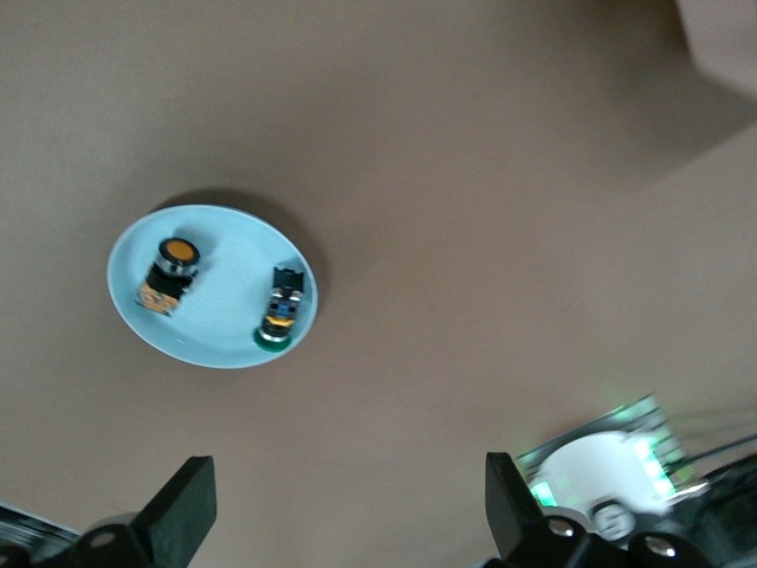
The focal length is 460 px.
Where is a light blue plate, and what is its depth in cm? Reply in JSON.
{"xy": [211, 326], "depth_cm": 46.8}
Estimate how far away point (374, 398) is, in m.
0.553
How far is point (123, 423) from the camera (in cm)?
54.3
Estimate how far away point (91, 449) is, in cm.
56.5
